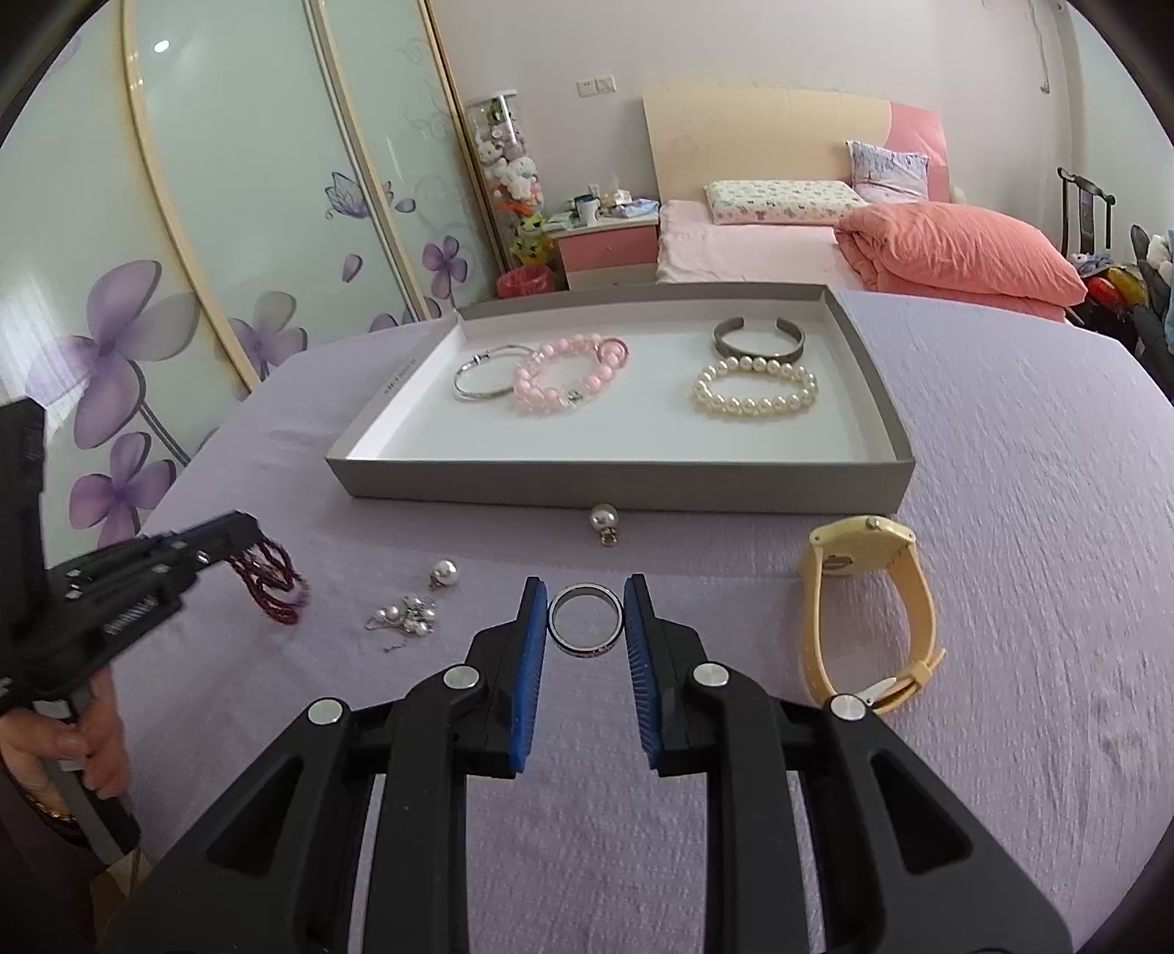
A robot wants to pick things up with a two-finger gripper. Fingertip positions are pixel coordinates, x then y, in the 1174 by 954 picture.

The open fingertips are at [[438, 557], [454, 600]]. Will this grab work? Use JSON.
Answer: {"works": true}

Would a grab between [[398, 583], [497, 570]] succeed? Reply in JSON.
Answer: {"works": false, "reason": "slips"}

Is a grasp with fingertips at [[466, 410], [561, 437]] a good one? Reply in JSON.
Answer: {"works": false, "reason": "misses"}

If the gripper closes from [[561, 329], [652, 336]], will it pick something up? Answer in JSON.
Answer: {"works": false, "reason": "misses"}

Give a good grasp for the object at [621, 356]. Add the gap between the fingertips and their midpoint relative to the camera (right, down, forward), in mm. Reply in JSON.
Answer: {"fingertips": [[507, 383], [610, 394]], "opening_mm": 85, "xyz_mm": [-21, -61, 310]}

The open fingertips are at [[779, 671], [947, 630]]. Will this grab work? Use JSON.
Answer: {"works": true}

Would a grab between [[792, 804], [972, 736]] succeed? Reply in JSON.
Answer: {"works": false, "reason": "misses"}

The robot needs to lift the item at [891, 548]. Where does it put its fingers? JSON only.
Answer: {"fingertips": [[768, 652], [937, 606]]}

